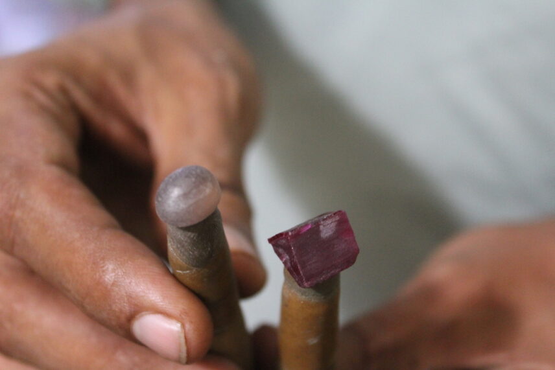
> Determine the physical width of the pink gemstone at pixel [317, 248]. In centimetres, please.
approx. 1.4 centimetres
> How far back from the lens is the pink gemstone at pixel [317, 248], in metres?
approx. 0.144 metres
